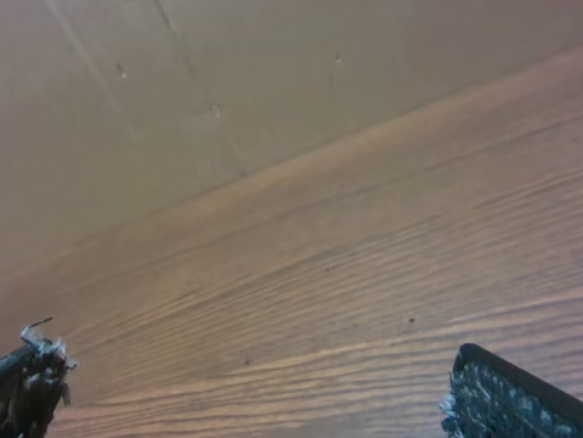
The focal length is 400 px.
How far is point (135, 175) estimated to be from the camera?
0.65 metres

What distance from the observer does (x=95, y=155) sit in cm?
63.0

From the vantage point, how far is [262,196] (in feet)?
1.82

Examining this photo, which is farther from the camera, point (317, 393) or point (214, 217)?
point (214, 217)

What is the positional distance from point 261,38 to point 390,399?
1.537ft

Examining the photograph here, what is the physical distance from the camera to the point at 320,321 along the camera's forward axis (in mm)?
324

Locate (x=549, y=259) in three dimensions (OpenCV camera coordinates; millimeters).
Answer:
(179, 28, 286)

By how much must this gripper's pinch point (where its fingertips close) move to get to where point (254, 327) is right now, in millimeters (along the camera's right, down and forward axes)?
(-26, 62, 254)

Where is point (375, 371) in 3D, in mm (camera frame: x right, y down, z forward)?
(56, 102, 269)

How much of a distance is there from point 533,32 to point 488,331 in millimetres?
445

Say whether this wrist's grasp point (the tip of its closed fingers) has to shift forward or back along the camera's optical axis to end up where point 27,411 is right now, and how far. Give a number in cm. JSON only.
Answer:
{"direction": "back", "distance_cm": 1.9}

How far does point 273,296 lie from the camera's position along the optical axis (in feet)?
1.22

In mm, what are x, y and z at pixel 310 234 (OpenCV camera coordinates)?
(20, 16, 430)

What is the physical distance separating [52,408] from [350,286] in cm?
27.7

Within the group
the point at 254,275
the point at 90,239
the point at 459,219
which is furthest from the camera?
the point at 90,239

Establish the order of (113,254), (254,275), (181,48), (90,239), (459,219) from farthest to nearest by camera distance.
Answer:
(90,239) > (113,254) > (181,48) > (254,275) > (459,219)

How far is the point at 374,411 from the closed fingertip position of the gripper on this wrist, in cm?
18.4

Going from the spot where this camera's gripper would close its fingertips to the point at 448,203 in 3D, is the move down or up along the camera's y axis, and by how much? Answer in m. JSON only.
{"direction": "up", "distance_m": 0.049}

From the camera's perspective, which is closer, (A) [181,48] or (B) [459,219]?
(B) [459,219]

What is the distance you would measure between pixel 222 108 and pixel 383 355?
0.44 metres

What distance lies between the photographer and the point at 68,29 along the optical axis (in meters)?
0.53

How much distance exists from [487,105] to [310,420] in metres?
0.43

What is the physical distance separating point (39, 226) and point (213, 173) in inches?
14.41

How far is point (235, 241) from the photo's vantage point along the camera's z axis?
0.48m

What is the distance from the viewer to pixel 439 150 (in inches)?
18.11

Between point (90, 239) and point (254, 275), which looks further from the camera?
point (90, 239)

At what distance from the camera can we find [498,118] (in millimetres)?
463
